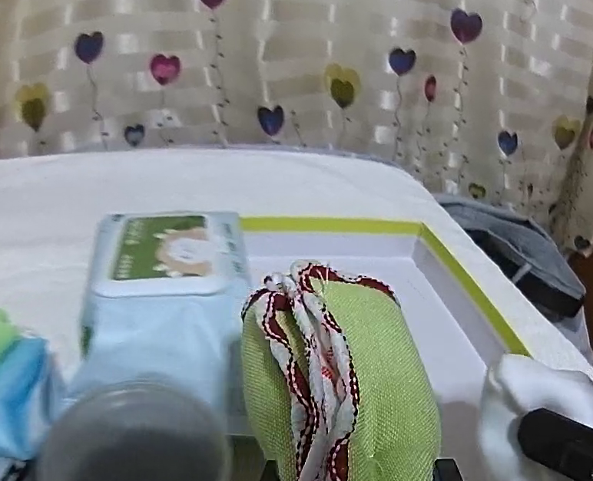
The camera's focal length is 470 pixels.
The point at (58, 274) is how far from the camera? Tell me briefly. Somewhere near 12.5 in.
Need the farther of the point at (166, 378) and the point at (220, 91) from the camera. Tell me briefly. Probably the point at (220, 91).
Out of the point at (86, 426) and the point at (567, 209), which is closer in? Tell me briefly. Looks like the point at (86, 426).
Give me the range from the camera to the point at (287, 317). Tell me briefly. 5.0 in from the camera.
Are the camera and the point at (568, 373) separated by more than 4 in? yes
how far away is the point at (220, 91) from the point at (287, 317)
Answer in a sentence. I'd say 26.2 in.
